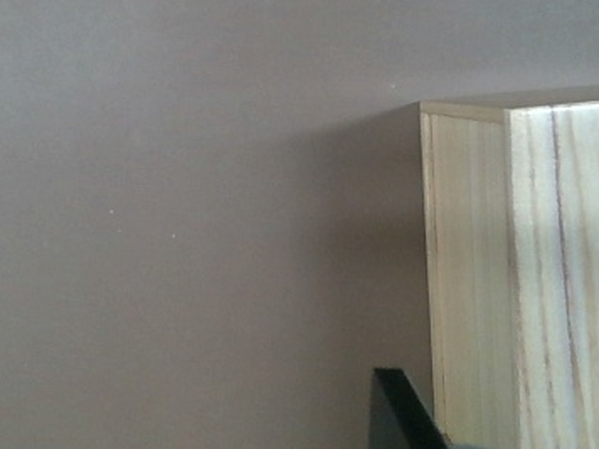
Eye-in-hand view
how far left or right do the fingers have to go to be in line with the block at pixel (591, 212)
right: 25 cm
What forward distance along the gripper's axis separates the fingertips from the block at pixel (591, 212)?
roughly 27 cm
